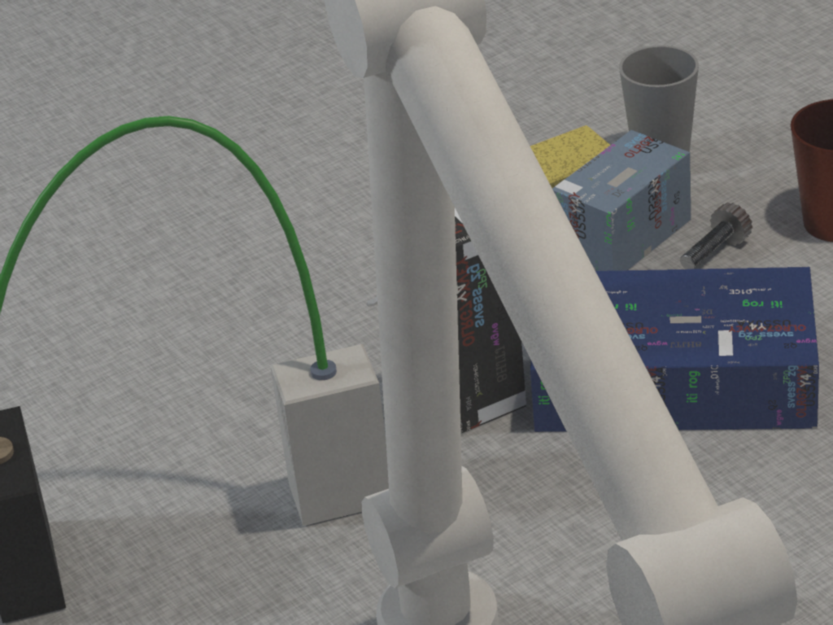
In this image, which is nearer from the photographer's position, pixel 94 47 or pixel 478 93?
pixel 478 93

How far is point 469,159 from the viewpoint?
1.287 metres

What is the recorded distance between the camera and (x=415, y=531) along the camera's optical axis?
5.416ft

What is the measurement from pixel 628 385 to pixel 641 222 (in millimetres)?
885

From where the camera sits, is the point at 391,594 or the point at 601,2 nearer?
the point at 391,594

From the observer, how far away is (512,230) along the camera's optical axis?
1267 mm

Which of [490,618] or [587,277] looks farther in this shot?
[490,618]

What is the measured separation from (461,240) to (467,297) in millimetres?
54

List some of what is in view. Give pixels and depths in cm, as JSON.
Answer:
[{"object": "cup", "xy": [660, 93], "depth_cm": 215.4}]

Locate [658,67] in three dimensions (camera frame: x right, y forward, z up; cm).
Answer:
(23.5, 221.7, 23.8)

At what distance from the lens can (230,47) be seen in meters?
2.499

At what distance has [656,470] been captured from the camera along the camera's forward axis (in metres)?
1.206

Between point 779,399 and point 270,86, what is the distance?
30.11 inches

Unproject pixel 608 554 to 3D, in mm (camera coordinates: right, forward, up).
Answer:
(102, 1215, -128)

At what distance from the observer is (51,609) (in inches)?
71.38

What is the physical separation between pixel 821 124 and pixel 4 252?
0.791 metres

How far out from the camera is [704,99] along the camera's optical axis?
2334mm

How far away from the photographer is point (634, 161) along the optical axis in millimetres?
2116
